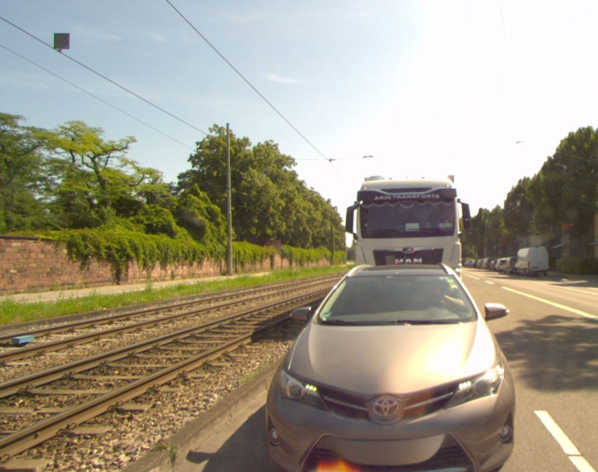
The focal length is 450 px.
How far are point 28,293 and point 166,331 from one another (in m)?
10.2

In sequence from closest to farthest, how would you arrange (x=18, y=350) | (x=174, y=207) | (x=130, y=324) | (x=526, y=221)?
1. (x=18, y=350)
2. (x=130, y=324)
3. (x=174, y=207)
4. (x=526, y=221)

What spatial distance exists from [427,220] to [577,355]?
241 inches

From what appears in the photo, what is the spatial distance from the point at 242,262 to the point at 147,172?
457 inches

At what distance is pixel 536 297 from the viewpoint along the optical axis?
1532 cm

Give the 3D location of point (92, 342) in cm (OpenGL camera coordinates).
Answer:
(-370, -207, -984)

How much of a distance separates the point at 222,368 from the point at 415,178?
689cm

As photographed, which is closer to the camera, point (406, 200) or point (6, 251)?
point (406, 200)

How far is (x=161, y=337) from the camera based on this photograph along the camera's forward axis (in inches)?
422

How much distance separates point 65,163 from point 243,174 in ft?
50.9

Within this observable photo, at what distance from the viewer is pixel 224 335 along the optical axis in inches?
431

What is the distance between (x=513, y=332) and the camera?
853 centimetres

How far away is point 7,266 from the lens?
62.3ft

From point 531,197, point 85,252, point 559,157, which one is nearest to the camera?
point 85,252

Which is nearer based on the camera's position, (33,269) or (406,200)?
(406,200)

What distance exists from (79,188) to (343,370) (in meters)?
46.7

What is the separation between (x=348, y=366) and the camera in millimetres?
3170

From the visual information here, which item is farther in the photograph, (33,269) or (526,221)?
(526,221)

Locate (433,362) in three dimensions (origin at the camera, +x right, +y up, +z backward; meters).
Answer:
(0.98, -0.92, -3.09)

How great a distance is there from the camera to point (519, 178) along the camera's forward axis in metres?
57.7

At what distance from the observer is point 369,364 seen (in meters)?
3.12

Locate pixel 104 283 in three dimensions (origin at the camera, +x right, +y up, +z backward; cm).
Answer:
(-828, -223, -2351)

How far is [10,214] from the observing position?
65.3 meters
